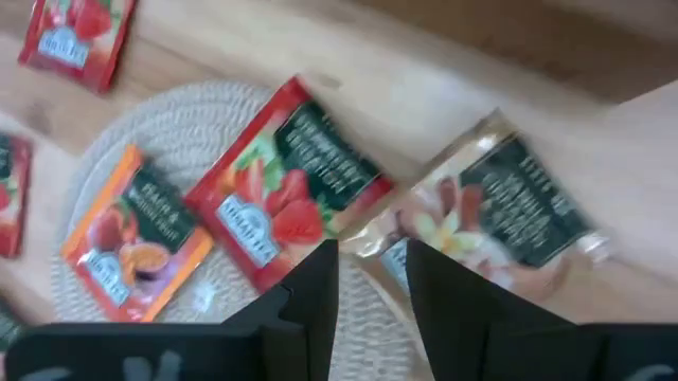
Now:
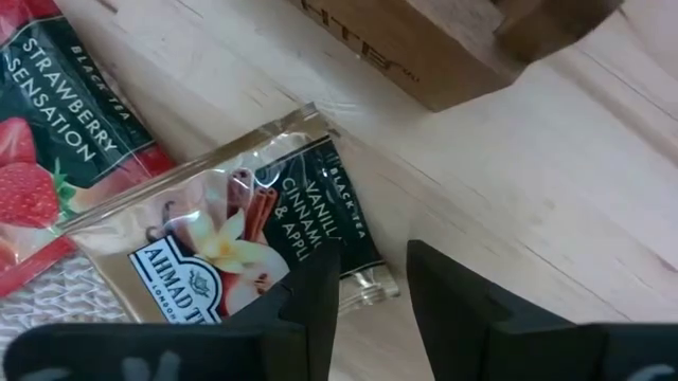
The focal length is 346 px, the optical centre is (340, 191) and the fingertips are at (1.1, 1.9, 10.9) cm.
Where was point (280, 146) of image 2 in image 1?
[476, 149]
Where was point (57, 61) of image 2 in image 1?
[317, 127]
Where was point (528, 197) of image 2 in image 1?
out of view
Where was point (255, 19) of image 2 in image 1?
[434, 62]
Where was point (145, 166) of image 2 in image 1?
[379, 190]
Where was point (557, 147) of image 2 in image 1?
out of view
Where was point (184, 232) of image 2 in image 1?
[415, 232]
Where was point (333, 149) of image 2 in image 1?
[521, 142]
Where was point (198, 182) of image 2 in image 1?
[417, 192]
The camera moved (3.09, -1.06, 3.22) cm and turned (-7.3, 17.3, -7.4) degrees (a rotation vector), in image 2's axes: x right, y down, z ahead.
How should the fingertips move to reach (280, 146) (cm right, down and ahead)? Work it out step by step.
In image 1: (476, 149)
Lens distortion: small
Without the rotation = (476, 149) rotated by (7.3, -17.3, 7.4) degrees = (374, 118)
Shift in x = 374 - 280 = 94 px
Pixels from centre = 374 - 340 = 34 px
Depth = (focal length * move right - pixels from centre * move ahead) / shift = (346 * 3.09 - 34 * 3.22) / 94 = (1069.14 - 109.48) / 94 = 959.66 / 94 = 10.2 cm
Right of the camera = (x - centre x) * depth / focal length = (280 - 340) * 10.2 / 346 = -1.8 cm
Down from the camera = (y - centre y) * depth / focal length = (146 - 191) * 10.2 / 346 = -1.3 cm
Offset = (right, down, depth) - fingertips = (-1.8, -1.3, 10.2) - (1.1, 1.9, 10.9) = (-2.9, -3.2, -0.7) cm
Would the fingertips close on that exact spot? no
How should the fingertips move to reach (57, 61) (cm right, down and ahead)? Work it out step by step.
In image 1: (317, 127)
Lens distortion: small
Without the rotation = (317, 127) rotated by (7.3, -17.3, 7.4) degrees = (217, 64)
Shift in x = 217 - 57 = 160 px
Pixels from centre = 217 - 340 = -123 px
Depth = (focal length * move right - pixels from centre * move ahead) / shift = (346 * 3.09 - (-123) * 3.22) / 160 = (1069.14 - (-396.06)) / 160 = 1465.2 / 160 = 9.2 cm
Right of the camera = (x - centre x) * depth / focal length = (57 - 340) * 9.2 / 346 = -7.5 cm
Down from the camera = (y - centre y) * depth / focal length = (61 - 191) * 9.2 / 346 = -3.5 cm
Offset = (right, down, depth) - fingertips = (-7.5, -3.5, 9.2) - (1.1, 1.9, 10.9) = (-8.6, -5.4, -1.7) cm
Would the fingertips close on that exact spot? no
